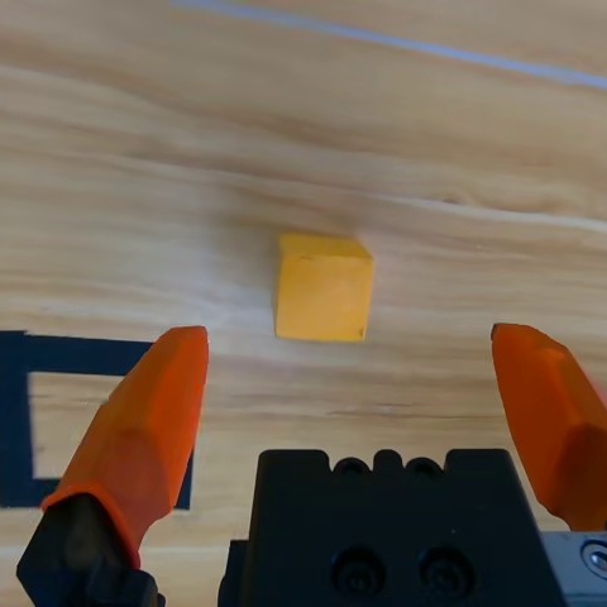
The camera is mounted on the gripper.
Q: Can you tell how far the yellow cube at (326,272) is from the camera?
A: Depth: 20.8 cm.
Q: More than 10 cm wide: is that true of the yellow cube at (326,272)? (Y/N)
A: N
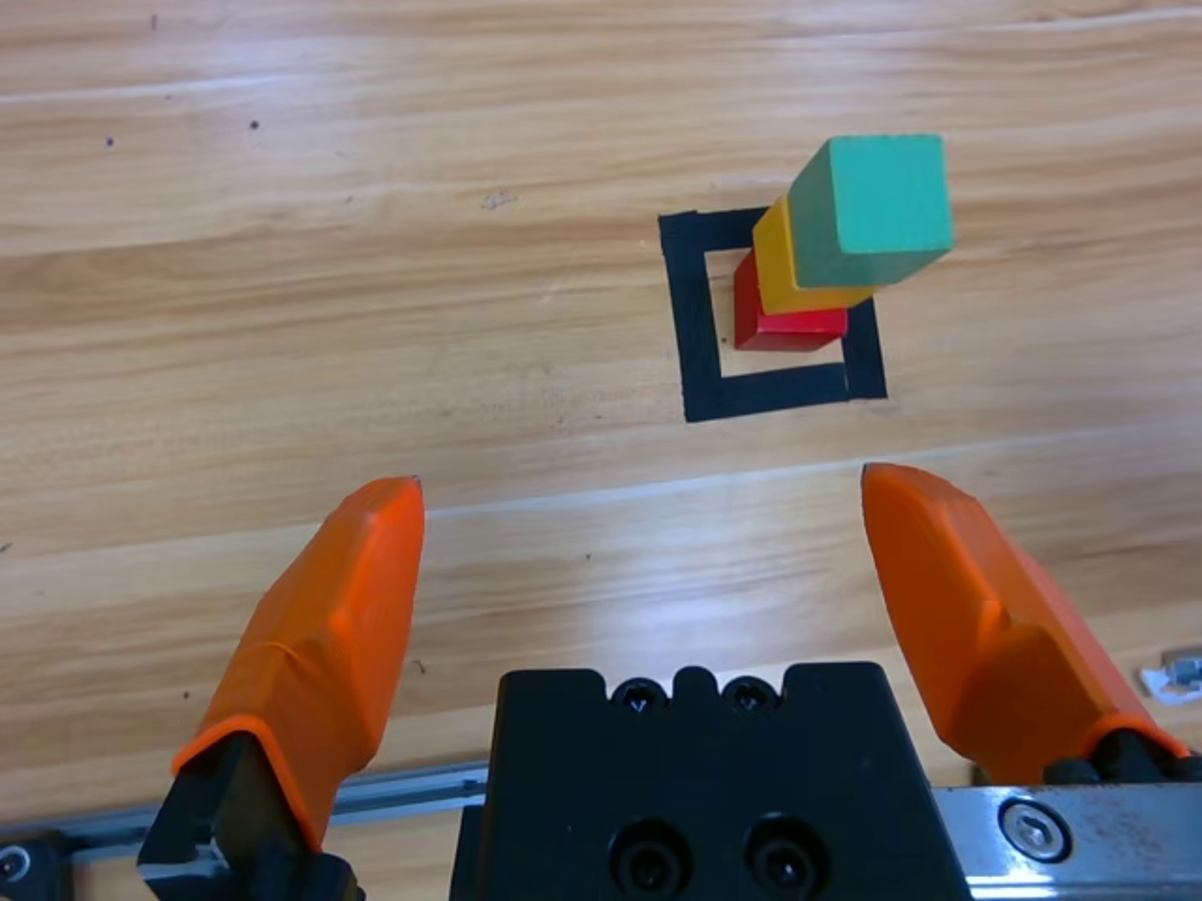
Q: Can you tell how far the teal-green cube at (870,205) is from the camera?
A: Depth: 24.5 cm.
Q: More than 3.9 cm wide: is that true of the teal-green cube at (870,205)? (Y/N)
A: Y
